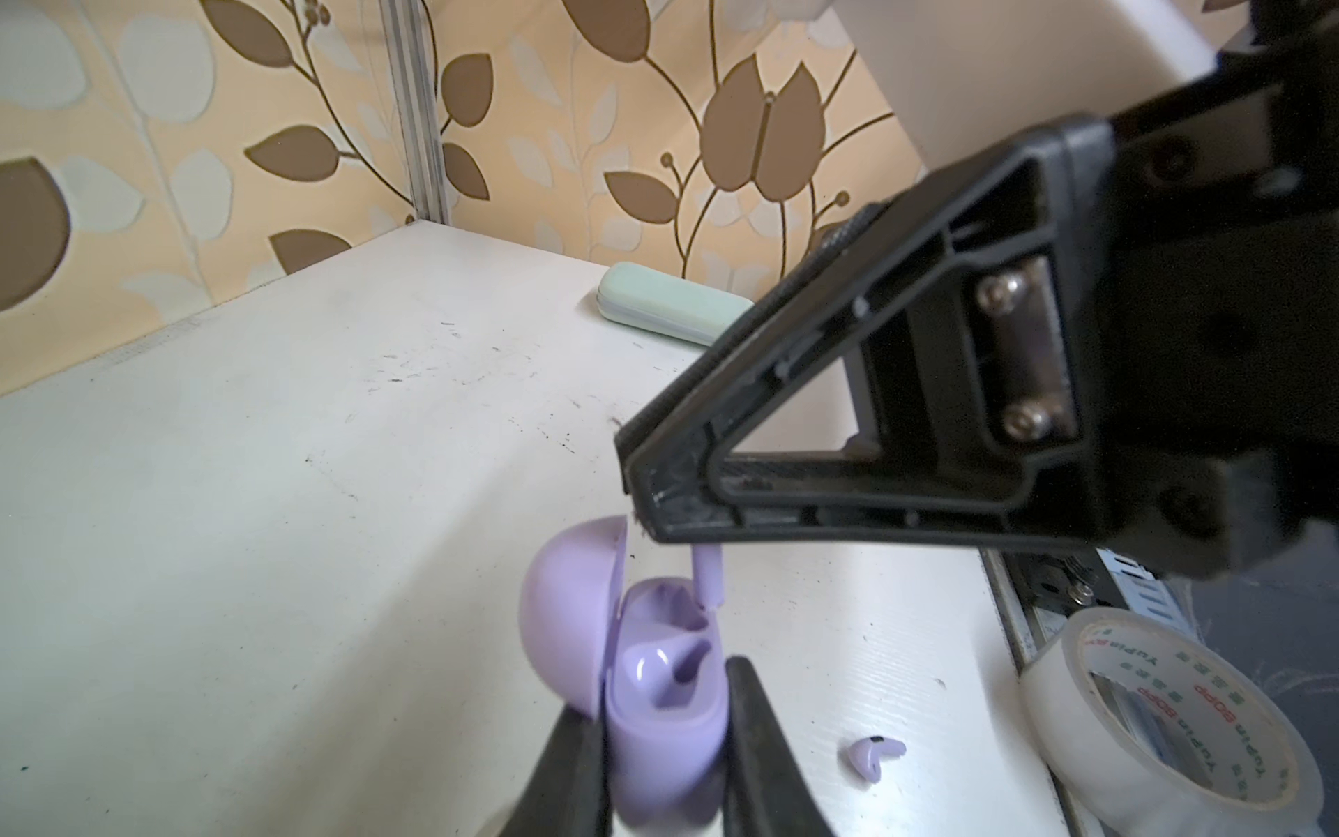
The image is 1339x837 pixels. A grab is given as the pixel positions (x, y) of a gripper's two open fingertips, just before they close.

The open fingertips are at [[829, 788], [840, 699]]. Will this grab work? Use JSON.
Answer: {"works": false, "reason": "slips"}

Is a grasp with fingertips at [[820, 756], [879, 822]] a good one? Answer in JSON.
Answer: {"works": false, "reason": "misses"}

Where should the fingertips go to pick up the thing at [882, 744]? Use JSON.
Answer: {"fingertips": [[842, 726], [899, 788]]}

